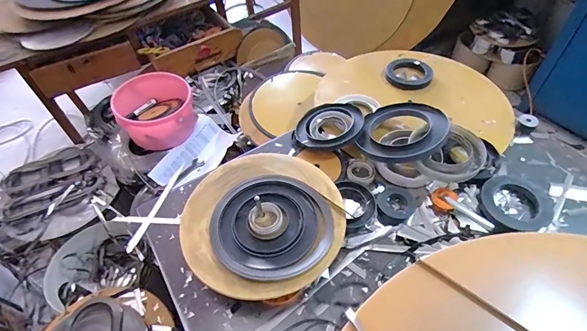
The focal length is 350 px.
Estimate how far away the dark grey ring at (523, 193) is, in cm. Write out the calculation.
Endpoints: (479, 203), (554, 203)
True size ~ 14.2 cm
Apparent size = 554 - 479 = 75 px
Depth = focal length * true size / apparent size = 350 * 14.2 / 75 = 66.3 cm
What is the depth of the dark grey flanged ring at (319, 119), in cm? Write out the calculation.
Endpoints: (295, 127), (363, 126)
True size ~ 15.2 cm
Apparent size = sqrt((363 - 295)**2 + (127 - 126)**2) = 68 px
Depth = focal length * true size / apparent size = 350 * 15.2 / 68 = 78.2 cm
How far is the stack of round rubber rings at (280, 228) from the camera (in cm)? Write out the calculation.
Endpoints: (209, 229), (334, 229)
True size ~ 21.6 cm
Apparent size = 334 - 209 = 125 px
Depth = focal length * true size / apparent size = 350 * 21.6 / 125 = 60.5 cm
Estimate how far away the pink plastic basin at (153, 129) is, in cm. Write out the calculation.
Endpoints: (112, 113), (196, 113)
True size ~ 24.6 cm
Apparent size = 196 - 112 = 84 px
Depth = focal length * true size / apparent size = 350 * 24.6 / 84 = 102.5 cm
